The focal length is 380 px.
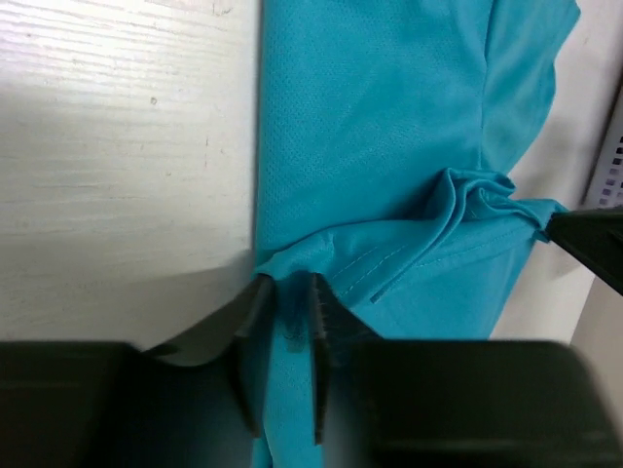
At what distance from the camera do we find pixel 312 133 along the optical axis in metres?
0.15

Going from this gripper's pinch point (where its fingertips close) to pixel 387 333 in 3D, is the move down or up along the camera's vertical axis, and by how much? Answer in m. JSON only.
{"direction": "down", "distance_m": 0.035}

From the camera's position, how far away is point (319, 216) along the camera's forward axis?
0.540 feet

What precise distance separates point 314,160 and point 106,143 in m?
0.08

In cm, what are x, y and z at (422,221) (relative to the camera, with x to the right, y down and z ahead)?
(6.0, -0.8, 19.3)

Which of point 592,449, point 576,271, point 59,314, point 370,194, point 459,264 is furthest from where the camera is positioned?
point 576,271

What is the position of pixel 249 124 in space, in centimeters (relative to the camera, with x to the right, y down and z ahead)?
(-2.0, -4.1, 13.8)

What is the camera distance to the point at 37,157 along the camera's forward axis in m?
0.10

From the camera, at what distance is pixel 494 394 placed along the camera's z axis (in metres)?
0.03

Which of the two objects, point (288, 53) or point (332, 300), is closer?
point (332, 300)

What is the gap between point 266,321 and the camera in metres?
0.12

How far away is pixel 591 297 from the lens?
607 mm

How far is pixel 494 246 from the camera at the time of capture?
231 millimetres

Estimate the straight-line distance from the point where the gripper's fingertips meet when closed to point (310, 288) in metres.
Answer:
0.03

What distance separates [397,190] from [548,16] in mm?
150

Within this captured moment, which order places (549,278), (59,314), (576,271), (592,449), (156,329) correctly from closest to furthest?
1. (592,449)
2. (59,314)
3. (156,329)
4. (549,278)
5. (576,271)

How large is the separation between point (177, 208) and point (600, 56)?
0.38 metres

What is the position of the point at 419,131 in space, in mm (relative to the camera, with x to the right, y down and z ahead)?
(55, -51, 183)

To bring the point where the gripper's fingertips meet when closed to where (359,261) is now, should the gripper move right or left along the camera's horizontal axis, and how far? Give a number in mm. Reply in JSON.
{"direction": "right", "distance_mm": 31}

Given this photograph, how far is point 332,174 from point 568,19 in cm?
20.8

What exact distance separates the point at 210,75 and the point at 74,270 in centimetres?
7.5

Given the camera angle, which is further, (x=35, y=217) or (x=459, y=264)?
(x=459, y=264)

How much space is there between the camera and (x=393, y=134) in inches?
6.88

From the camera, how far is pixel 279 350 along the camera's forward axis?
16.8cm

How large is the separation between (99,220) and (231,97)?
5.9 centimetres

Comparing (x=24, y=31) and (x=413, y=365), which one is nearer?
(x=413, y=365)

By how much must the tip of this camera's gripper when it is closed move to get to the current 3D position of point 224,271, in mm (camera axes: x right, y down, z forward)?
(-26, -3, 2)
